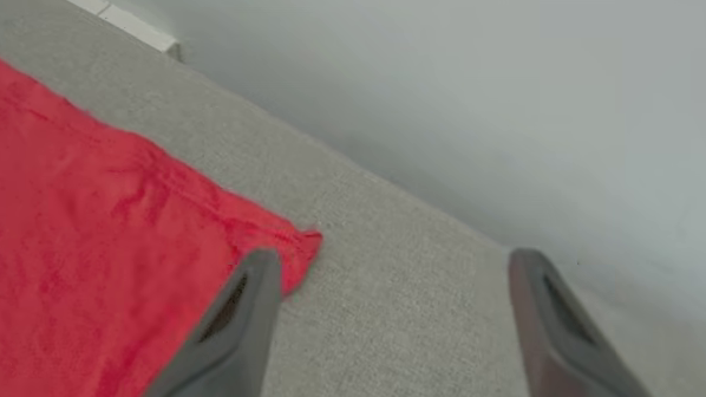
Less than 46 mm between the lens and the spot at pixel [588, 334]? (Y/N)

N

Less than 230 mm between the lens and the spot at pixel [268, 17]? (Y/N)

N

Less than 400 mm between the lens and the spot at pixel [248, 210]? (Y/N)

Y

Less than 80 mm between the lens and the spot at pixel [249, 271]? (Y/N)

N

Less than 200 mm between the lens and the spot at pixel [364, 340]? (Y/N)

N

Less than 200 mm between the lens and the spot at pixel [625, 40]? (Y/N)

N

